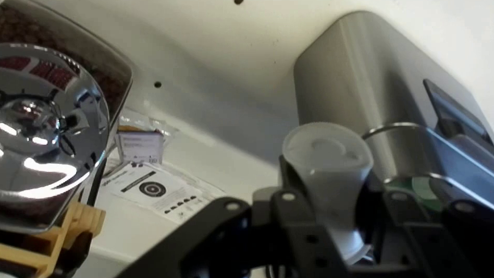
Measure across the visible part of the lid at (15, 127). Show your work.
Actual size ≈ 12.3 cm
Opposite edges: (15, 44), (15, 201)
Apparent size = 201 - 44 = 157 px
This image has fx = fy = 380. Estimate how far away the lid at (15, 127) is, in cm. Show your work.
Depth = focal length · actual size / apparent size = 380 · 12.3 / 157 = 29.8 cm
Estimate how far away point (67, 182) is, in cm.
32.0
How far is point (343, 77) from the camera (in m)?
0.353
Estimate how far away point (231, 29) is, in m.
0.414
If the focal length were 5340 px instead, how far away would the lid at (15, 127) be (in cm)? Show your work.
Depth = focal length · actual size / apparent size = 5340 · 12.3 / 157 = 418.4 cm
